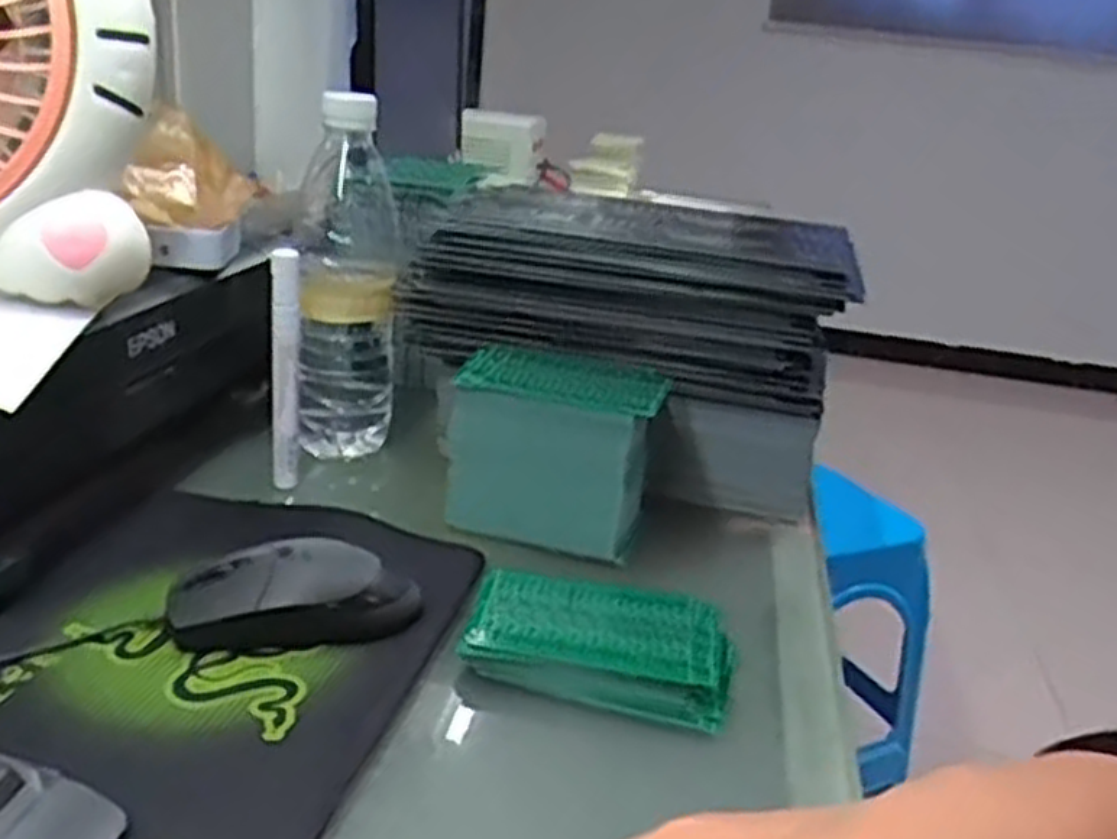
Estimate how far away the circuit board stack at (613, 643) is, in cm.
48.9
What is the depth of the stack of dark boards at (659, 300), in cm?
67.1
